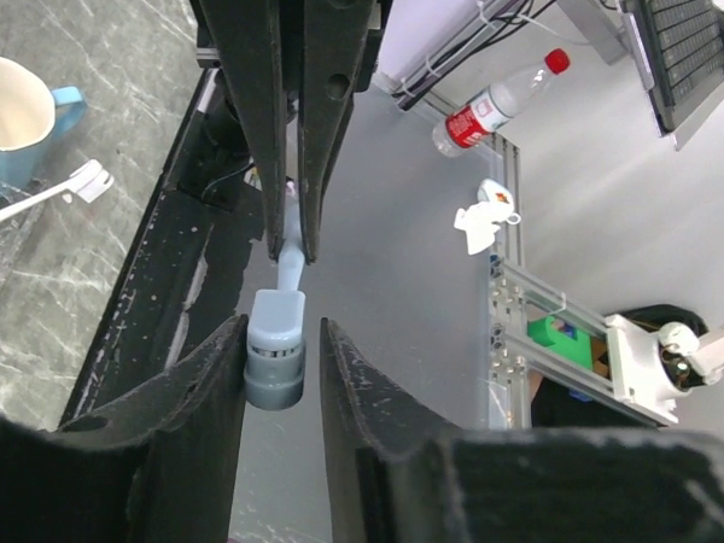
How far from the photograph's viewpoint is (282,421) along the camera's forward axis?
0.537m

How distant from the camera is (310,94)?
0.175 metres

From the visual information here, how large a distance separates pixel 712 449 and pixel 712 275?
6.149 feet

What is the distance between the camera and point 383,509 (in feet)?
0.171

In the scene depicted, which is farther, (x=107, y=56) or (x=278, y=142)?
(x=107, y=56)

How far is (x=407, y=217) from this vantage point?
0.774 m

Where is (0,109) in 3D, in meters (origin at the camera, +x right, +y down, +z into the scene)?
(-0.303, -0.137, 0.403)

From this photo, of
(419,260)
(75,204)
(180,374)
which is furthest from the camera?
(419,260)

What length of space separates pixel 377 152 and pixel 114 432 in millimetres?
746

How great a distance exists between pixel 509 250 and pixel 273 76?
2.544 feet

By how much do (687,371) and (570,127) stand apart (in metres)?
0.541

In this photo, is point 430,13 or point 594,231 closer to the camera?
point 430,13

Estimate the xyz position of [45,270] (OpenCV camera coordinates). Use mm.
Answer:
(-289, -1, 445)

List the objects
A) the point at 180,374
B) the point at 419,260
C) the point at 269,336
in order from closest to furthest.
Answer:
the point at 180,374 → the point at 269,336 → the point at 419,260

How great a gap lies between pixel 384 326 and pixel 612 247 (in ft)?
3.745

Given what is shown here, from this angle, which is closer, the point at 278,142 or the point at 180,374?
the point at 180,374

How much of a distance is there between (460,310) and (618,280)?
1.168m

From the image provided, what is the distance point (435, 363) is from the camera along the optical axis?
0.706 metres

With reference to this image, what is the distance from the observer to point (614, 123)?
3.790 ft

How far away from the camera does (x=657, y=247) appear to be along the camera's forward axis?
155.9 centimetres

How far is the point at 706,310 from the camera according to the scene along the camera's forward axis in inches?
69.69

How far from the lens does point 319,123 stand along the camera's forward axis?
0.603 feet

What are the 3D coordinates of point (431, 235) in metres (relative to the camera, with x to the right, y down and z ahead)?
(0.101, -0.053, 0.794)
